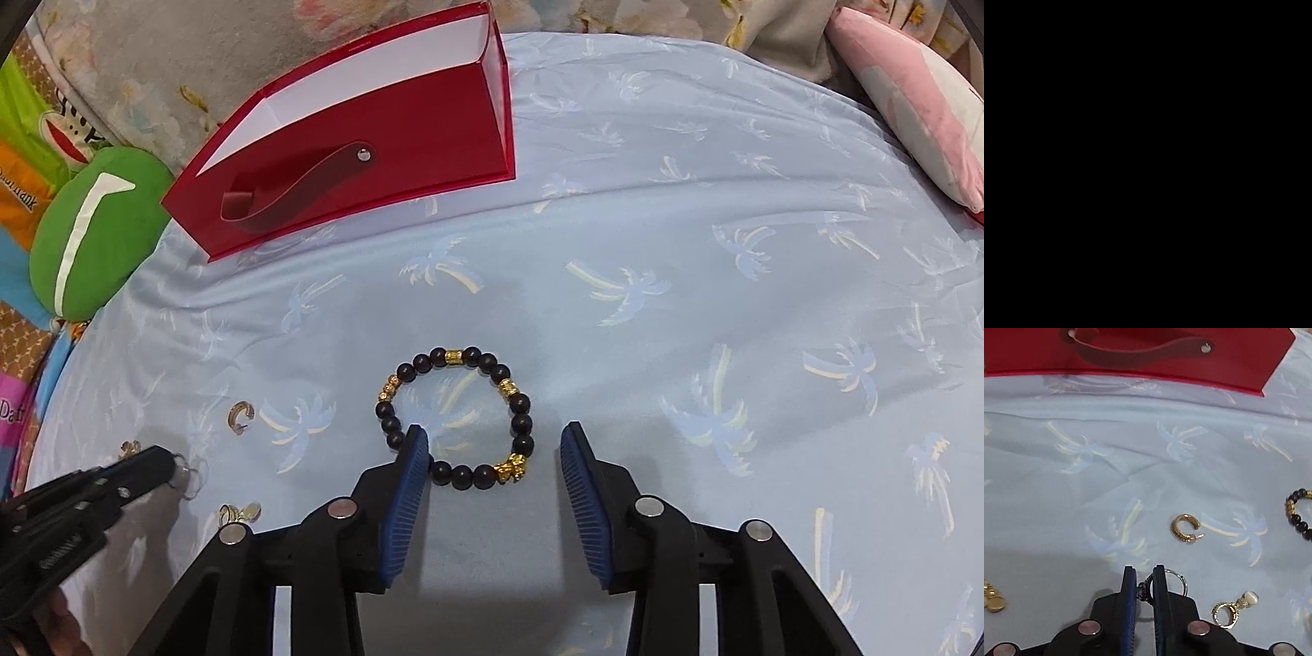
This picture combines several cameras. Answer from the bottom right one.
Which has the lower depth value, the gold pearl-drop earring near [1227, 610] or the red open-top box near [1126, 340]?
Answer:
the gold pearl-drop earring
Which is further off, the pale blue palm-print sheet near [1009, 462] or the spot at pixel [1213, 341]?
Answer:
the spot at pixel [1213, 341]
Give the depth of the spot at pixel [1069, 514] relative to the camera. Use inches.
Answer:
6.3 in
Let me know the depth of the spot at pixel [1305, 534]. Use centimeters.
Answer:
18.8 cm
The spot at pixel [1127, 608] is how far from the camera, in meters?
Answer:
0.082 m
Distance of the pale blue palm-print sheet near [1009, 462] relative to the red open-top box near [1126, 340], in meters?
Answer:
0.156 m
